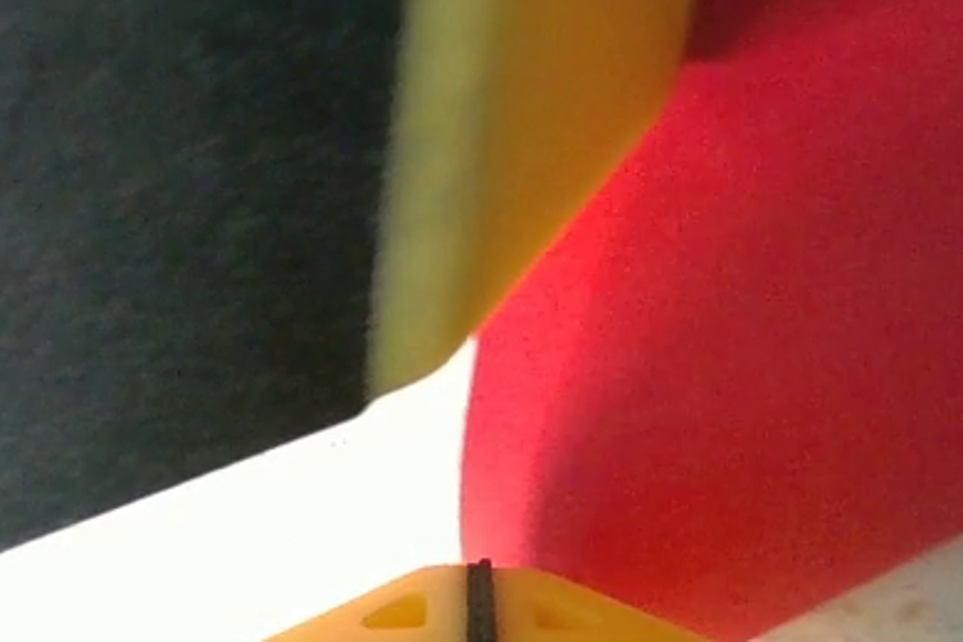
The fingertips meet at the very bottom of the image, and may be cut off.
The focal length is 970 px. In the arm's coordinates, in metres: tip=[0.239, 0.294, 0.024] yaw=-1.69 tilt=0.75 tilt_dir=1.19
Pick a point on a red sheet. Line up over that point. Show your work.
Red sheet: at (919, 262)
Going straight down, the gripper lands at: (582, 550)
Gap right in the picture ~ 0.031 m
Gap up in the picture ~ 0.038 m
Picture right, in the arm's axes = (cos(yaw), sin(yaw)) = (cos(-1.69), sin(-1.69)) = (-0.119, -0.993)
Picture up, in the arm's axes = (-sin(yaw), cos(yaw)) = (0.993, -0.119)
Move = gap right * picture right + gap up * picture up = 0.031 * (-0.119, -0.993) + 0.038 * (0.993, -0.119) = (0.034, -0.035) m
Goal = tip + move = (0.239, 0.294) + (0.034, -0.035) = (0.273, 0.259) m
Length of the move = sqrt(0.034**2 + (-0.035)**2) = 0.049 m
Lined up before the move (within 0.02 m)? 0.049 >= 0.02, so no
